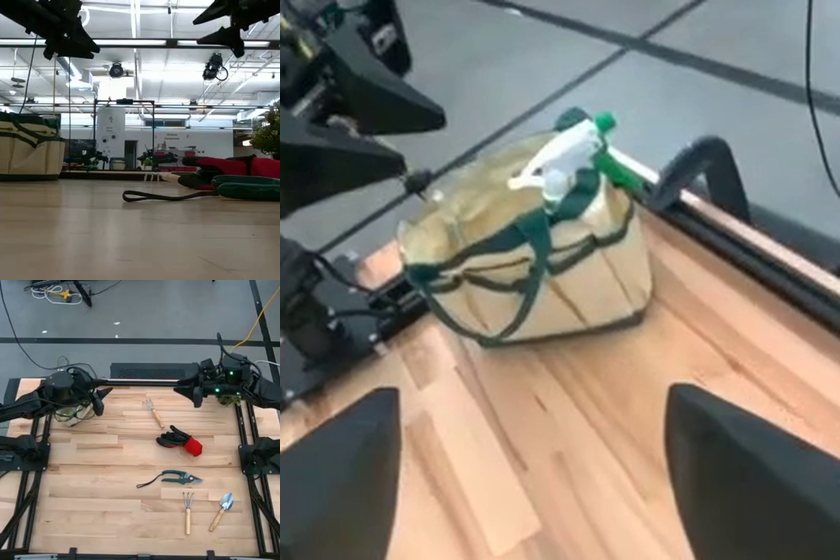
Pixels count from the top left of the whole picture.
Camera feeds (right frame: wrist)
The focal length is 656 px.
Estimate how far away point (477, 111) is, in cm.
318.1
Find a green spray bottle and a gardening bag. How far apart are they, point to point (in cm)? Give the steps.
Green spray bottle: at (571, 152), depth ~ 50.2 cm
Gardening bag: at (529, 255), depth ~ 50.5 cm
Offset across the image ~ 8.5 cm
Depth offset = 50.5 - 50.2 = 0.3 cm
Distance = sqrt(offset across the image**2 + depth offset**2) = sqrt(8.5**2 + 0.3**2) = 8.5 cm
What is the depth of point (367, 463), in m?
0.080
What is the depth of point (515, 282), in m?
0.533
